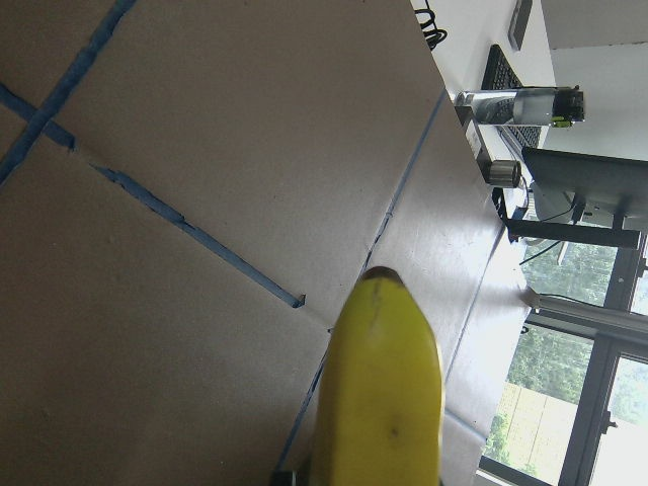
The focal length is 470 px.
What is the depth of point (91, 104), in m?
0.314
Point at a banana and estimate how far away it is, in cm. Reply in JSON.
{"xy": [381, 392], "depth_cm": 13.2}
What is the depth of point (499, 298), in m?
1.070
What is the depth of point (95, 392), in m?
0.349
